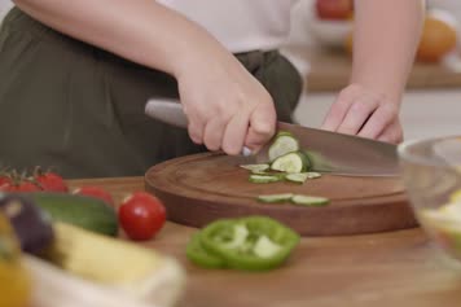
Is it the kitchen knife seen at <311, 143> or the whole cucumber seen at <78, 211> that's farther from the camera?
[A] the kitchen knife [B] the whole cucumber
A
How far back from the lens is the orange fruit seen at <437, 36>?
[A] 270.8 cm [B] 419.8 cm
A
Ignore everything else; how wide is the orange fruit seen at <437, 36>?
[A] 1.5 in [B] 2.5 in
B
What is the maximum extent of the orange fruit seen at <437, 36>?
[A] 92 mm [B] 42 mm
A
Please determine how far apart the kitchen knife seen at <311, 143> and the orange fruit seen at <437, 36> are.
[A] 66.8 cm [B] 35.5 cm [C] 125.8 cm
C
